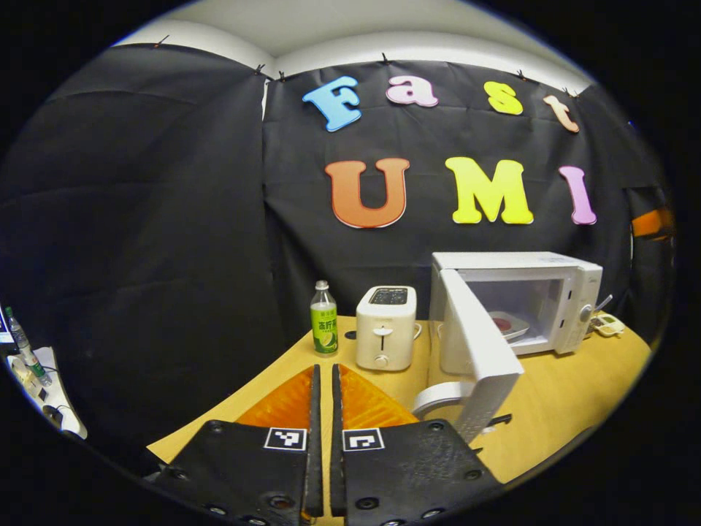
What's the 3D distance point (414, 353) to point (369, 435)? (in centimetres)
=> ~49.2 cm
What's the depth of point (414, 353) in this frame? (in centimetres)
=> ~50.2 cm
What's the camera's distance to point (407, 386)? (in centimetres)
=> ~38.2 cm
